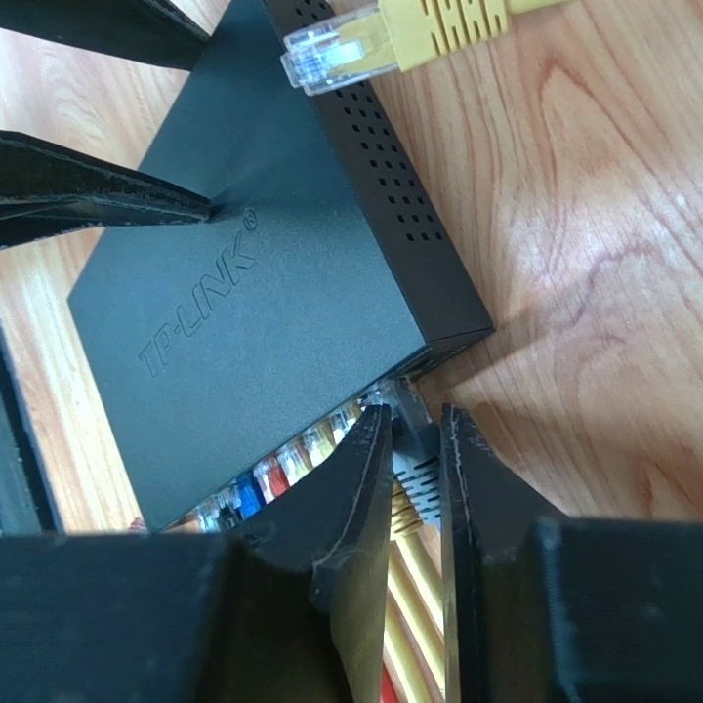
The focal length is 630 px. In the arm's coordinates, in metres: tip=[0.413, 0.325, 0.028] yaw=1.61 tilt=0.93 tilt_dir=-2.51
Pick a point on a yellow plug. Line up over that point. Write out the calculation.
Yellow plug: at (398, 32)
Going straight down, the gripper lands at: (443, 410)
Error right in the image: about 0.012 m, after correcting for the viewing angle (in raw pixels, the point is left of the landing spot)
Error up in the image: about 0.081 m
Image right, in the arm's axes = (cos(yaw), sin(yaw)) = (cos(1.61), sin(1.61)) = (-0.039, 0.999)
Image up, in the arm's axes = (-sin(yaw), cos(yaw)) = (-0.999, -0.039)
Move = error right * image right + error up * image up = 0.012 * (-0.039, 0.999) + 0.081 * (-0.999, -0.039) = (-0.081, 0.009) m
Target = tip + move = (0.413, 0.325) + (-0.081, 0.009) = (0.332, 0.334) m
Distance to move = sqrt((-0.081)^2 + 0.009^2) = 0.081 m
Lined up to begin with (within 0.02 m)? 0.081 >= 0.02, so no
